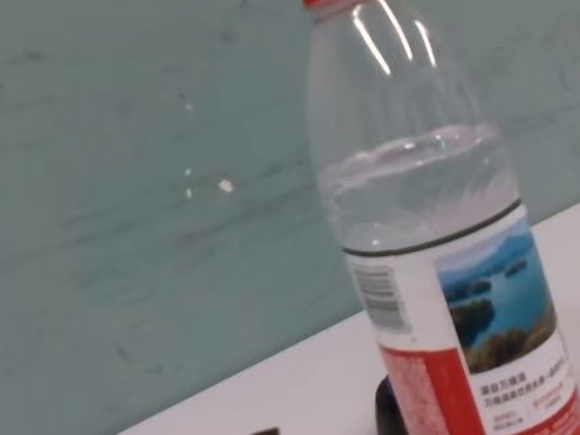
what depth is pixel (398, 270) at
269 millimetres
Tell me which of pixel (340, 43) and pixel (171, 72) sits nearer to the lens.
Pixel (340, 43)
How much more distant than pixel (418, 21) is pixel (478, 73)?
370 millimetres
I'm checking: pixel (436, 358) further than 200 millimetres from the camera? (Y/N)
Y
